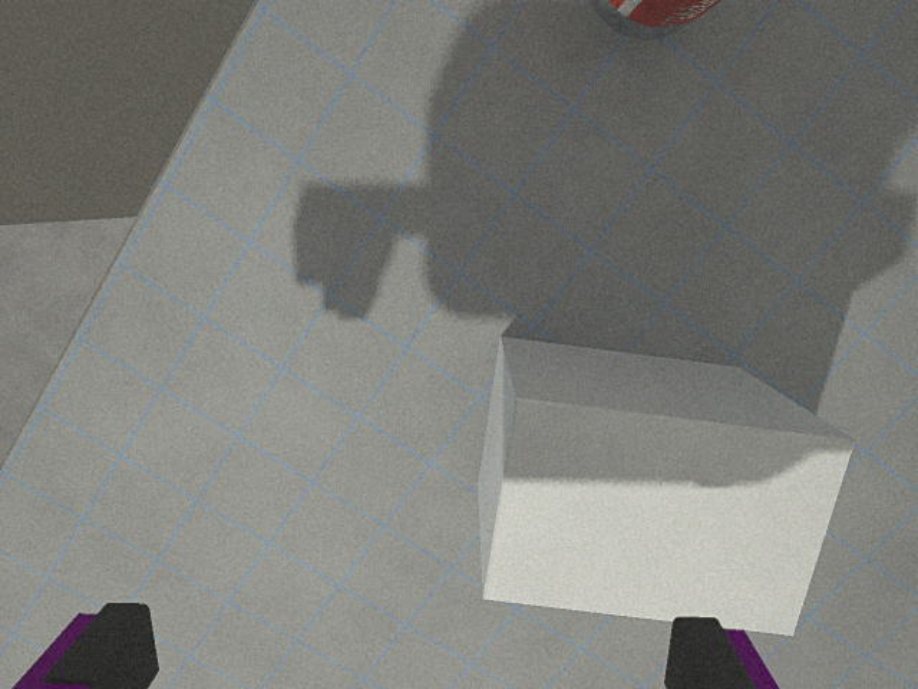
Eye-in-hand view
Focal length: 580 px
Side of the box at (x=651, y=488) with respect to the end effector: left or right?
Right
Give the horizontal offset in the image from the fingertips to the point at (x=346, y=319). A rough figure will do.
4 centimetres left
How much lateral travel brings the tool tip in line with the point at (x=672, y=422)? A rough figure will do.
7 centimetres right
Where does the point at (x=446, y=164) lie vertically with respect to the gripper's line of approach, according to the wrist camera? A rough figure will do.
10 centimetres up
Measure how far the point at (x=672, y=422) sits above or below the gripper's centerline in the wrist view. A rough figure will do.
3 centimetres up
